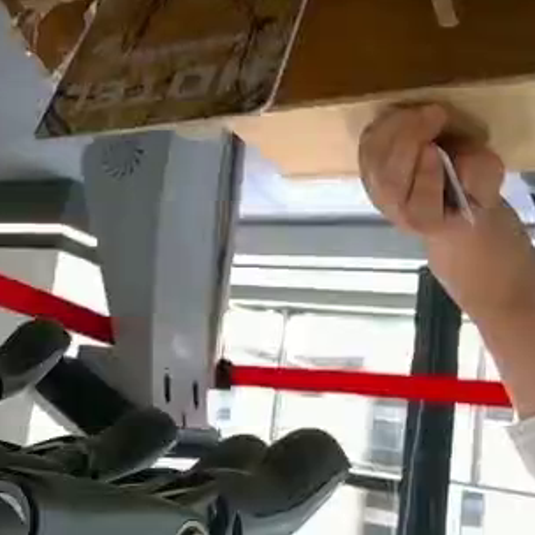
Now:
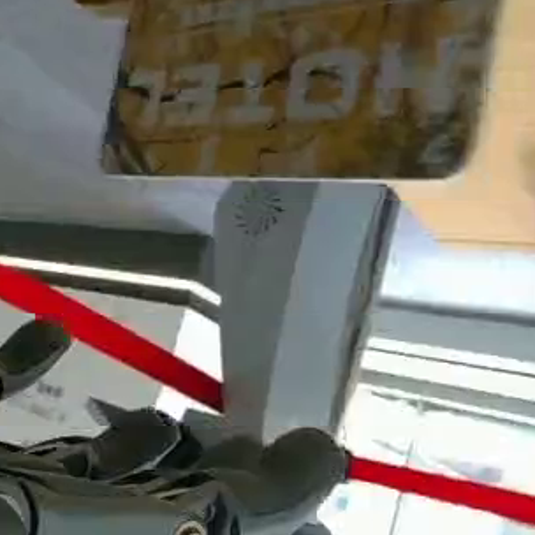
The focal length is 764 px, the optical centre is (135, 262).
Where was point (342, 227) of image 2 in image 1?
[198, 168]
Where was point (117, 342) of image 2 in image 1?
[10, 296]
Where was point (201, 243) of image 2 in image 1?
[64, 188]
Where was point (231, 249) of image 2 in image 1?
[101, 192]
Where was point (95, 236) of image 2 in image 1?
out of view
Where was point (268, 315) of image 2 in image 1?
[143, 252]
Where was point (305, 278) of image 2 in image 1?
[172, 213]
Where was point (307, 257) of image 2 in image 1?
[171, 194]
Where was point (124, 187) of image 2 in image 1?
out of view
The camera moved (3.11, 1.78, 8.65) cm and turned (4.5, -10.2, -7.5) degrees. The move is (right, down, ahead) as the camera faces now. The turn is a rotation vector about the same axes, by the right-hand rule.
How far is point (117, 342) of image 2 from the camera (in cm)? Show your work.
Same point in image 1: (10, 296)
Lens distortion: small
Without the rotation = (10, 296) rotated by (-4.5, 10.2, 7.5) degrees = (139, 348)
Disparity in x = 139 - 117 = 22 px
Pixels from centre = 139 - 135 = 4 px
Depth = (focal length * move right - pixels from centre * move ahead) / disparity = (764 * 3.11 - 4 * 8.65) / 22 = (2376.04 - 34.6) / 22 = 2341.44 / 22 = 106.4 cm
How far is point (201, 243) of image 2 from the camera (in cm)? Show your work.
Same point in image 1: (64, 188)
Lens distortion: small
Without the rotation = (64, 188) rotated by (-4.5, 10.2, 7.5) degrees = (206, 249)
Disparity in y = 249 - 243 = 6 px, too small to triangulate
Depth ~ 326.9 cm
